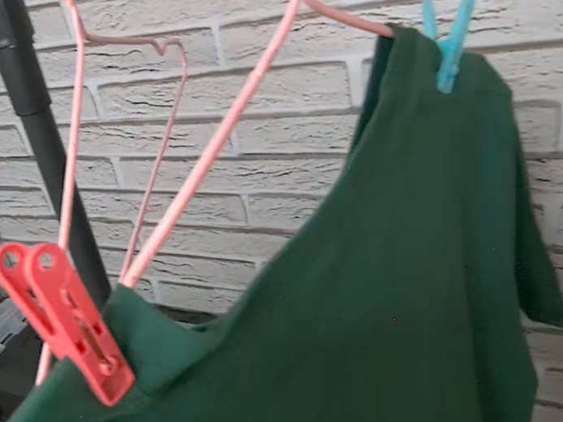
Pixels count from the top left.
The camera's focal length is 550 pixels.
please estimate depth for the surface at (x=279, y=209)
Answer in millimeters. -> 627 millimeters
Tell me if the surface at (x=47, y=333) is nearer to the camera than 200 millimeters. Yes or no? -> Yes
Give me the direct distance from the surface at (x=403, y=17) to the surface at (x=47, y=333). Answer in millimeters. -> 437 millimeters
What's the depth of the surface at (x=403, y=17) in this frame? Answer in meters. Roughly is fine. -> 0.49 meters
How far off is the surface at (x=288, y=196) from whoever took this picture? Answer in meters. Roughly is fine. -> 0.61 meters
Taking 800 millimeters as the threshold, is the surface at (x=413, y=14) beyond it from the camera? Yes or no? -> No
